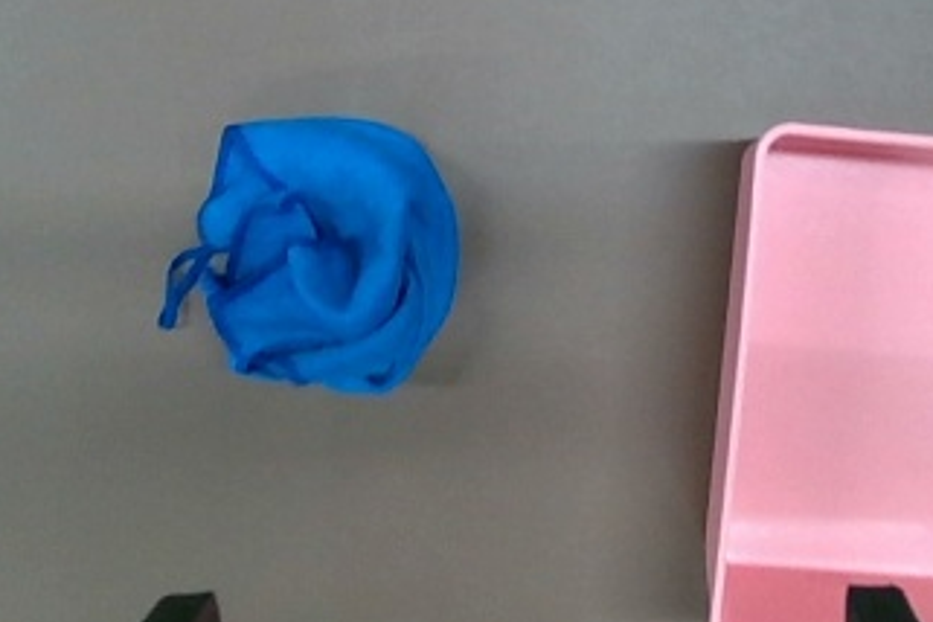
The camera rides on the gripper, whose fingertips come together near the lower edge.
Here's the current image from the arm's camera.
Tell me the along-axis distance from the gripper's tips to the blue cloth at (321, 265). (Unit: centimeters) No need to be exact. Approx. 37 cm
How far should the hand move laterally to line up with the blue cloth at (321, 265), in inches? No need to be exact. Left by 5 in
